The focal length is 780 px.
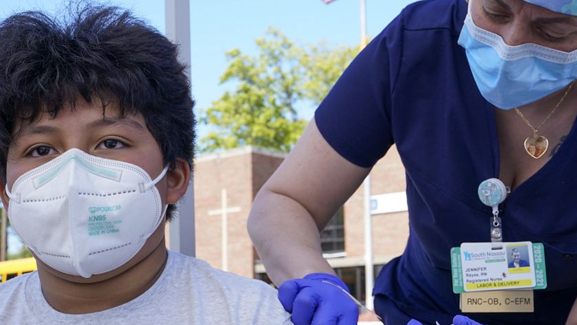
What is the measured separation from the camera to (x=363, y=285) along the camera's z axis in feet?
78.3

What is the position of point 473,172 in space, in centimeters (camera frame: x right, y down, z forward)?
(45, 2, 189)

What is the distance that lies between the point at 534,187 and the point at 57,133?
3.56 ft

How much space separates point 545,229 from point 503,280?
0.16 meters

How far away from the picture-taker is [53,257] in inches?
60.2

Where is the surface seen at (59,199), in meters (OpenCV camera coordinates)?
(-0.43, 0.07, 1.51)

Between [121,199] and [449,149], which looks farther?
[449,149]

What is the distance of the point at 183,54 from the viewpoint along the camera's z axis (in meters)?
2.49

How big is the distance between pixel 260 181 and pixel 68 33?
22.8 meters

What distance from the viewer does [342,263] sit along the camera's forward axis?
77.6ft

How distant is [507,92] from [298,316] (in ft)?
2.41

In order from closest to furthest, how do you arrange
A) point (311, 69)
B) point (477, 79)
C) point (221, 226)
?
1. point (477, 79)
2. point (221, 226)
3. point (311, 69)

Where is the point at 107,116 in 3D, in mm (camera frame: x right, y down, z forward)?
(-369, -92, 1622)

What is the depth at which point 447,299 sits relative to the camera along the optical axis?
2.06 meters

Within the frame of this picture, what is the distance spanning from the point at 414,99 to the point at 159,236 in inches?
28.7

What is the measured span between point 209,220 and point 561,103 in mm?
24015

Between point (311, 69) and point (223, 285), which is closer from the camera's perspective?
point (223, 285)

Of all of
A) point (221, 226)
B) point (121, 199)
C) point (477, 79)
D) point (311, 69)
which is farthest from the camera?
point (311, 69)

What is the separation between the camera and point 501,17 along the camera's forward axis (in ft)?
5.65

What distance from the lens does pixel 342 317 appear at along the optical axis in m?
1.53

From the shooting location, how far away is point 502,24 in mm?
1730

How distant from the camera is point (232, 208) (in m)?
24.9
